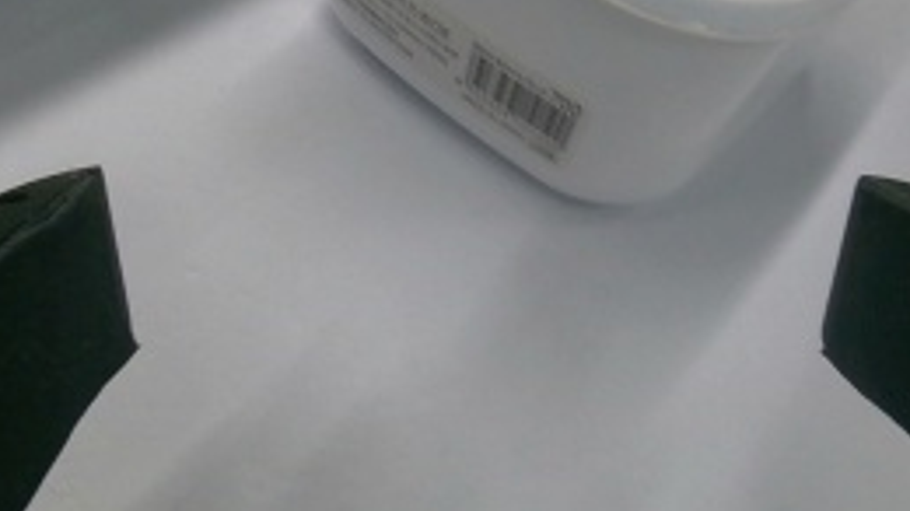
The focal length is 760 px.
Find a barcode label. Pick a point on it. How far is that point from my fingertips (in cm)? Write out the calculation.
Where the fingertips would meet: pixel (491, 234), depth ≈ 11.2 cm
Barcode label: pixel (519, 103), depth ≈ 15.4 cm
Ahead = object depth - fingertip depth = 15.4 - 11.2 = 4.2 cm
Right of the fingertips ≈ 0.9 cm
Down from the fingertips ≈ -2.6 cm
Straight-line distance = √(ahead² + right² + down²) = √(4.2² + 0.9² + (-2.6)²) = 5.0 cm
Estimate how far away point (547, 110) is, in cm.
15.0
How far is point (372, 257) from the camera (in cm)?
15.5
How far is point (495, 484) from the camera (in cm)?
13.1
